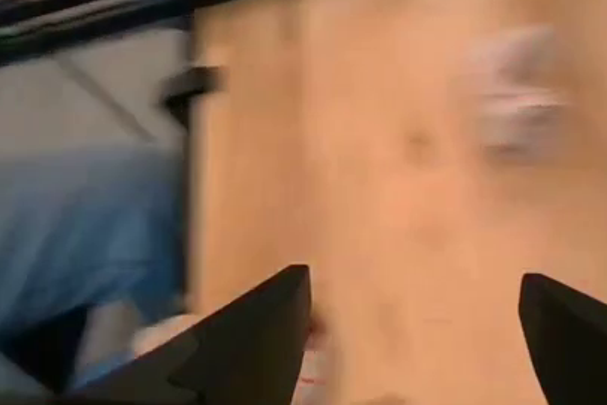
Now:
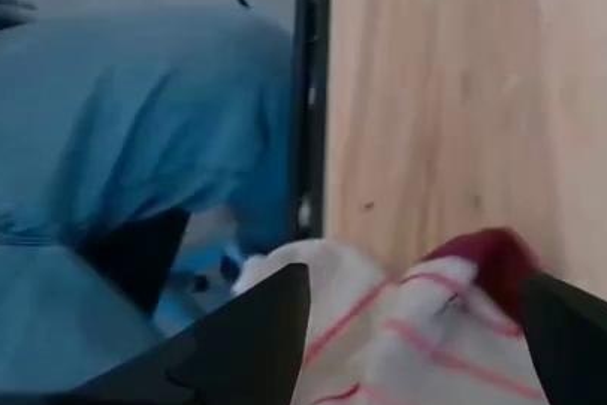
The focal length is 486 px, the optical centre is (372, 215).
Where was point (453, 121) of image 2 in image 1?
[273, 237]
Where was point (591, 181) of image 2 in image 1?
[344, 263]
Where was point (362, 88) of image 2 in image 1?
[221, 222]
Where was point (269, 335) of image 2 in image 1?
on the gripper
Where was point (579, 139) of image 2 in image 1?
[337, 242]
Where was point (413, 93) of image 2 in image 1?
[250, 223]
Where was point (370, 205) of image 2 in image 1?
[227, 291]
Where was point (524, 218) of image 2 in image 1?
hidden
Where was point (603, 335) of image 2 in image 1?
on the gripper
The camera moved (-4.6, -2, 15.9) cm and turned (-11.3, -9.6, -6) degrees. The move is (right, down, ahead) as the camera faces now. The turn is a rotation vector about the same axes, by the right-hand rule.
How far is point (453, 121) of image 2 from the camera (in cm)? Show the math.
In image 1: (273, 237)
Lens distortion: small
With the camera's turn undone = (273, 237) rotated by (11.3, 9.6, 6) degrees = (358, 135)
Parallax in x = 358 - 453 = -95 px
Pixels from centre = 358 - 372 = -14 px
Depth = (focal length · move right - pixels from centre · move ahead) / parallax = (486 · (-4.6) - (-14) · 15.9) / (-95) = (-2235.6 - (-222.6)) / (-95) = -2013 / (-95) = 21.2 cm
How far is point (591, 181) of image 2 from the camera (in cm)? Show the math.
In image 1: (344, 263)
Lens distortion: small
With the camera's turn undone = (344, 263) rotated by (11.3, 9.6, 6) degrees = (426, 168)
Parallax in x = 426 - 591 = -165 px
Pixels from centre = 426 - 372 = 54 px
Depth = (focal length · move right - pixels from centre · move ahead) / parallax = (486 · (-4.6) - 54 · 15.9) / (-165) = (-2235.6 - 858.6) / (-165) = -3094.2 / (-165) = 18.8 cm
